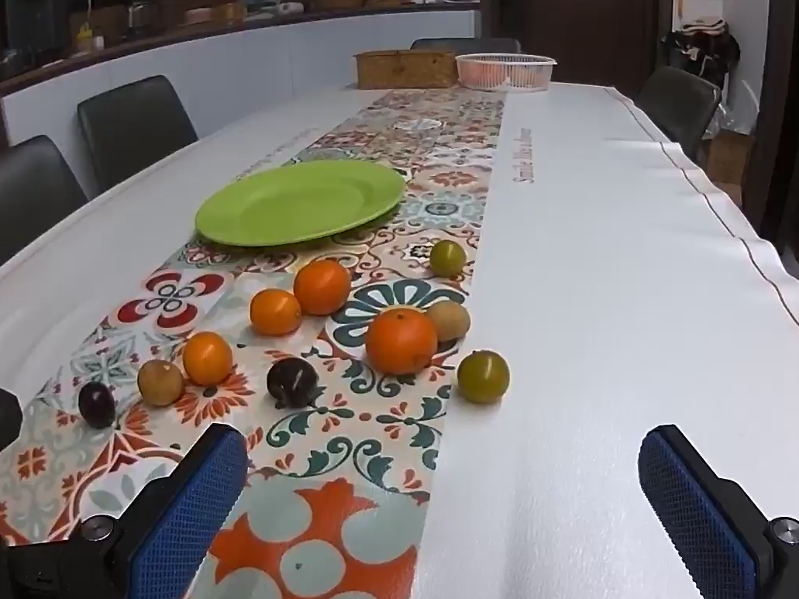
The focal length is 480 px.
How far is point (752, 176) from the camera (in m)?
1.733
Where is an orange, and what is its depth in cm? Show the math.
Location: (399, 340)
Edges: (365, 340), (437, 340)
Apparent size = 437 − 365 = 72 px
Actual size ≈ 4.0 cm
Distance from the camera = focal length × actual size / apparent size = 480 × 4.0 / 72 = 26.7 cm
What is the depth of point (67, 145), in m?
0.908
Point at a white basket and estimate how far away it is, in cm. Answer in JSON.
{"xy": [485, 71], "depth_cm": 108.5}
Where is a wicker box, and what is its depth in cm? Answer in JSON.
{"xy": [417, 67], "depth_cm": 113.2}
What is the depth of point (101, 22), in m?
1.250
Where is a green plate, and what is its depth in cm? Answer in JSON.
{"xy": [309, 201], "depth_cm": 49.1}
